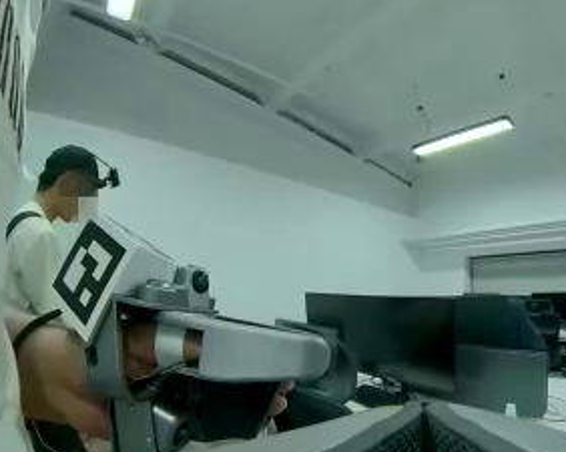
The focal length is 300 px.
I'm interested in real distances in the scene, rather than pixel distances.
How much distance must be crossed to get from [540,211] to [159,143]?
14.447ft

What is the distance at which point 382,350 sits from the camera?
119.3cm

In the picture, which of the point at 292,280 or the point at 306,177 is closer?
the point at 292,280

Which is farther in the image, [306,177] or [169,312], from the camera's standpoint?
[306,177]

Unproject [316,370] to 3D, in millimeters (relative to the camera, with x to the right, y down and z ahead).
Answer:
(16, 89, 181)

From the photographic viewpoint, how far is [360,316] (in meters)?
1.337

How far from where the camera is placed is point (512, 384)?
2.500 ft

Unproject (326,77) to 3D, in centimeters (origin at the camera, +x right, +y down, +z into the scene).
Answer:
(38.4, -167.4, 334.8)

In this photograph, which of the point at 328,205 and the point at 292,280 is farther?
the point at 328,205

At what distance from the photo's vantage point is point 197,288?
0.259 meters

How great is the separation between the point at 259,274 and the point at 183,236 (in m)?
0.830

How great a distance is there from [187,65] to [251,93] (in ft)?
2.660

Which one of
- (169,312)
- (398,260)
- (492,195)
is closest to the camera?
(169,312)

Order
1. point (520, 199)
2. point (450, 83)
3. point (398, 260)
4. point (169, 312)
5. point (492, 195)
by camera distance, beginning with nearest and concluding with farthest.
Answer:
point (169, 312) < point (450, 83) < point (520, 199) < point (492, 195) < point (398, 260)

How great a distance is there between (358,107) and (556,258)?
133.78 inches

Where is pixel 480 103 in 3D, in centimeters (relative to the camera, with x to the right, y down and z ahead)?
(209.0, -148.8, 283.2)

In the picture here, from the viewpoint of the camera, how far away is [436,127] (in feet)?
11.076

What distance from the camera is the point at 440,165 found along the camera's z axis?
441.4cm

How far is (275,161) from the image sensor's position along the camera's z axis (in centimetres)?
377.1

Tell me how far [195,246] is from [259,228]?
700 millimetres

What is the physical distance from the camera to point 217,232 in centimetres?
323.5

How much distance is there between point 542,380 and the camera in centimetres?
66.8

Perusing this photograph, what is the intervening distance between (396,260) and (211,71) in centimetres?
348.8
